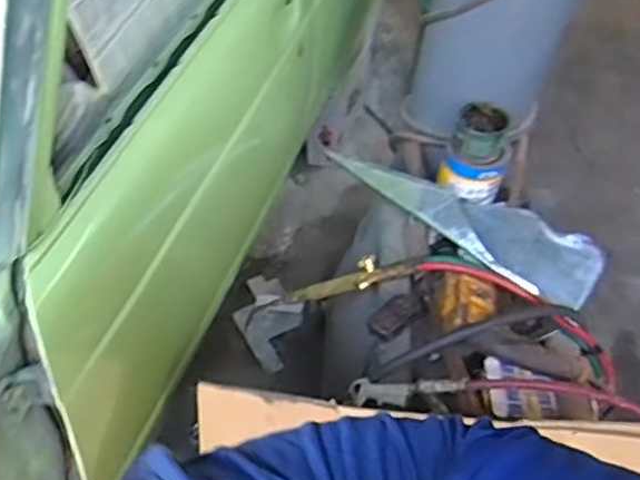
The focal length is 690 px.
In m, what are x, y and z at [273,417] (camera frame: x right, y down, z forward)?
(-0.065, 0.241, 0.904)

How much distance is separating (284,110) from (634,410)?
2.623ft

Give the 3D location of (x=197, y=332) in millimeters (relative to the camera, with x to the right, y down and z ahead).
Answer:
(-243, 183, 1312)

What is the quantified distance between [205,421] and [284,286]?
1.228 metres

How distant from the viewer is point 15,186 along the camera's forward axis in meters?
0.649

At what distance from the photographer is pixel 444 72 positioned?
129.3 cm

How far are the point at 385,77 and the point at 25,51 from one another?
2.250 metres

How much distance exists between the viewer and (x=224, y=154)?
49.38 inches

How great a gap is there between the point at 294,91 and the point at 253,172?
16.7 centimetres

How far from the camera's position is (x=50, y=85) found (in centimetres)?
69.3

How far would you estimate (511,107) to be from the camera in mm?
1320

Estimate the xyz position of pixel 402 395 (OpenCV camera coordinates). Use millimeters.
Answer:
(120, 241, 1044)

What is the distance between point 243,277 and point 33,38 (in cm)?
140.9

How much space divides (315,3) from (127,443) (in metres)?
0.860

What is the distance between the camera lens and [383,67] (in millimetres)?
2839

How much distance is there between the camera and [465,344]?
1.103 m

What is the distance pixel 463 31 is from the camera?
4.042 feet

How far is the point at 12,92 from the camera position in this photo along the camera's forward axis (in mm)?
649
